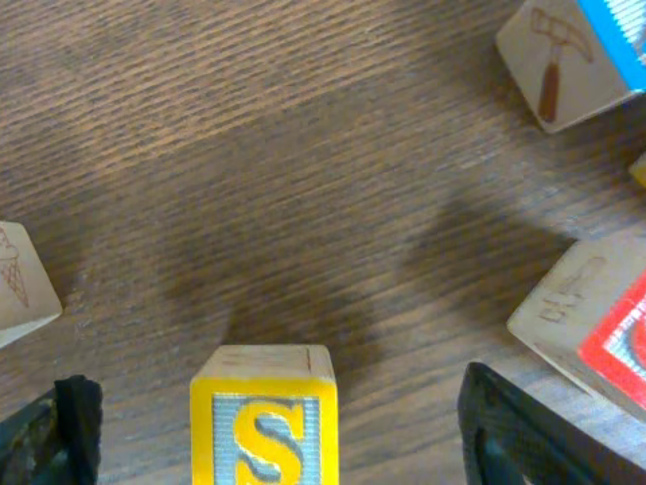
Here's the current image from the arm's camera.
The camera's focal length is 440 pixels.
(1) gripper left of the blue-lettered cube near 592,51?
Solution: Yep
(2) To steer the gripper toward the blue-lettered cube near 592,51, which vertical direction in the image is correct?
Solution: Up
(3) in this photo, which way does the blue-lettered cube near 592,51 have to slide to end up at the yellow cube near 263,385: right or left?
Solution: Left
